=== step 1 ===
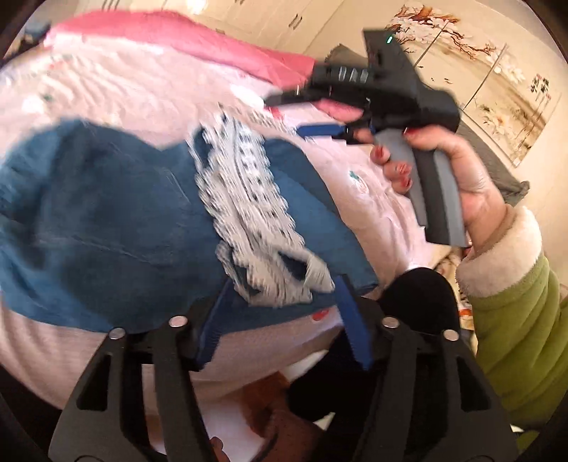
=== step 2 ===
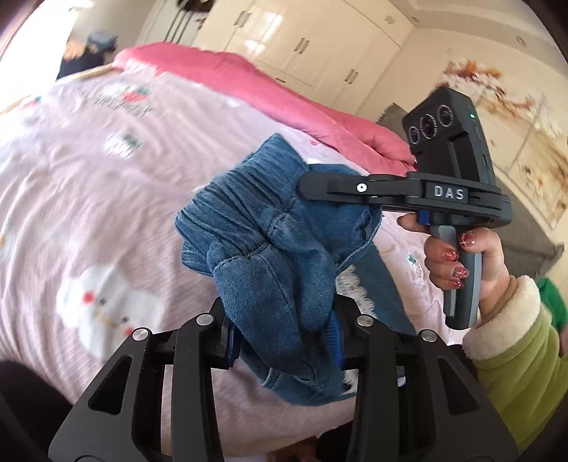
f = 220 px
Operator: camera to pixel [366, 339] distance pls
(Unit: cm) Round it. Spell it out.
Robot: seven centimetres
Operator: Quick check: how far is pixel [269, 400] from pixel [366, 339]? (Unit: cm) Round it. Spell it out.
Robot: fifteen centimetres
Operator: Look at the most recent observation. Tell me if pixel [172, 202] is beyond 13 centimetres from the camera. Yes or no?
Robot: yes
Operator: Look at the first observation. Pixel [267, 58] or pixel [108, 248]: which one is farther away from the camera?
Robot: pixel [267, 58]
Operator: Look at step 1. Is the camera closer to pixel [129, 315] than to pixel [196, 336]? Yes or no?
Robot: no
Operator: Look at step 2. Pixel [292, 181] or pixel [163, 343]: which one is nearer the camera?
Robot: pixel [163, 343]
